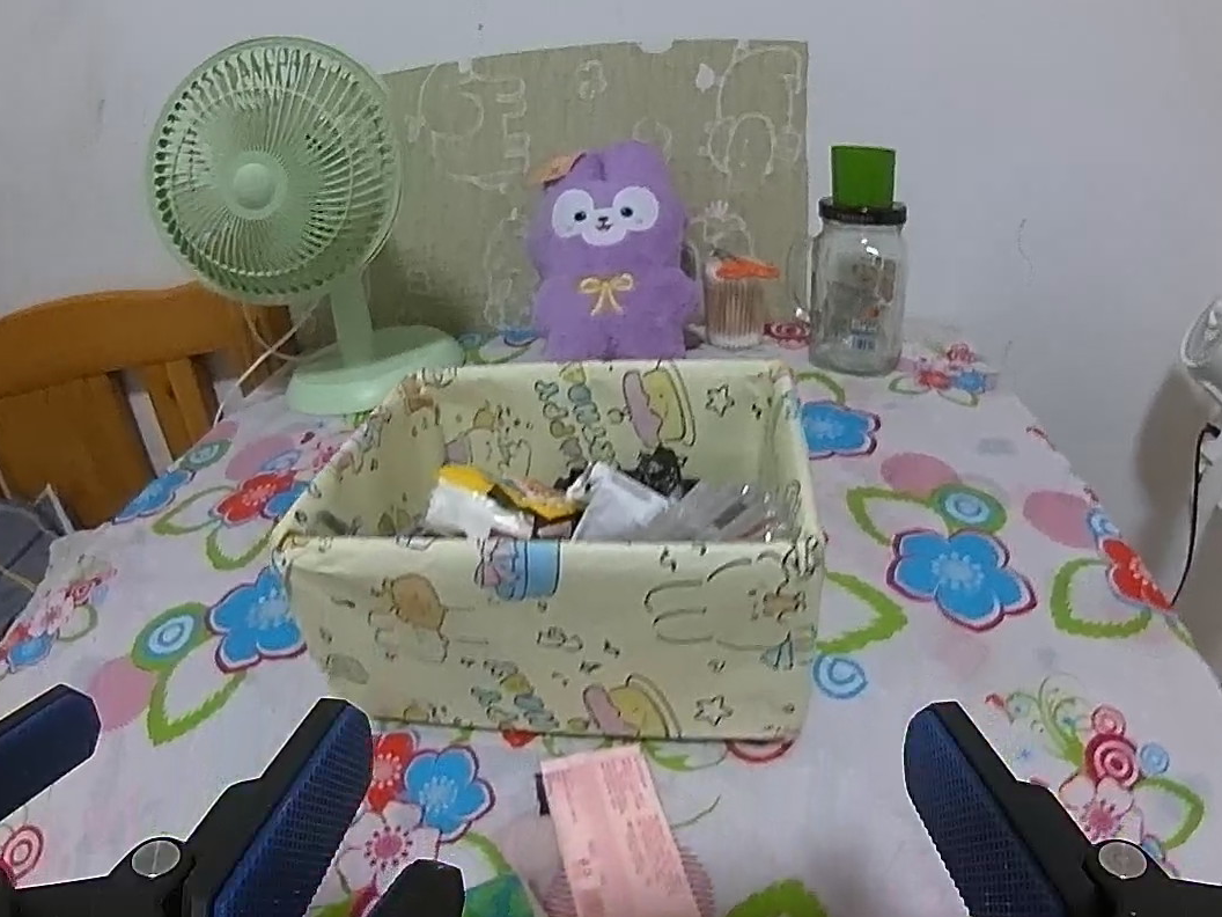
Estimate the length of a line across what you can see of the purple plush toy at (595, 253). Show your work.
Real size ≈ 12.6 cm
Endpoints: (532, 259), (680, 247)
Size in pixels = √((680 − 532)² + (259 − 247)²) = 148 px
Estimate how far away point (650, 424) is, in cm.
35.1
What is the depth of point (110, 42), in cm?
51.9
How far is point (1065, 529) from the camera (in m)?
0.368
